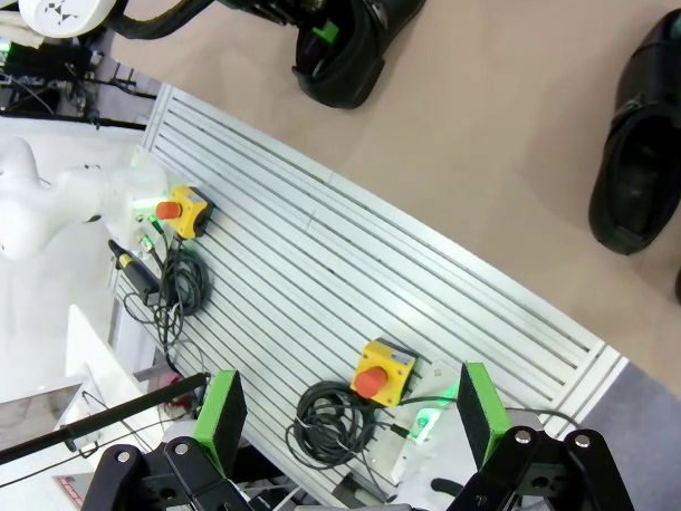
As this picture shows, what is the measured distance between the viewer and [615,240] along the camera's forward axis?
11.06 inches

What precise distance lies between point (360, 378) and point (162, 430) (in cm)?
54.5

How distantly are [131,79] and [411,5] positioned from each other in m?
2.454

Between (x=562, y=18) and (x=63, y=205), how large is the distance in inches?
31.28

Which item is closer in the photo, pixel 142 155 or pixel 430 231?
pixel 430 231

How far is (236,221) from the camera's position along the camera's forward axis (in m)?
0.754

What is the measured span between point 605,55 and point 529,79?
0.092 m

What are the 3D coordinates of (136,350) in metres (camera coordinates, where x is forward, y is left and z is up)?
(1.390, 0.780, -0.363)

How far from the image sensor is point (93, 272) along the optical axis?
2.018 metres

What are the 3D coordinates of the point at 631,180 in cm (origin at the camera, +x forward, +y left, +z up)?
(30.1, -26.7, 7.0)

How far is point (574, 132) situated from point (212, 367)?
0.794 m

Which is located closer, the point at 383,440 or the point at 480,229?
the point at 480,229

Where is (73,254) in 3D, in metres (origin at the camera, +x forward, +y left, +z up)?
(1.831, 1.419, 0.007)

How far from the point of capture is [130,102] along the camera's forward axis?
2312 millimetres

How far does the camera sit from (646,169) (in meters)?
0.295

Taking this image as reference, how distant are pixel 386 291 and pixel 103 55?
298.9 cm

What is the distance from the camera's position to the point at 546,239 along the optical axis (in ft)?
1.236

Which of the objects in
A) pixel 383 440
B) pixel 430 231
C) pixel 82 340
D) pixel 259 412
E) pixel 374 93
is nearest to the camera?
pixel 374 93

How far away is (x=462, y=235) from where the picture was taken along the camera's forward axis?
1.382ft

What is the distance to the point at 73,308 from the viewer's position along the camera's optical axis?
97.6cm

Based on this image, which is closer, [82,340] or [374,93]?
[374,93]

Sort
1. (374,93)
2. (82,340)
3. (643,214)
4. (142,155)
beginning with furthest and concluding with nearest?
(82,340)
(142,155)
(374,93)
(643,214)

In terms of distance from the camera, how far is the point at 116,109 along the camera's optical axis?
93.73 inches
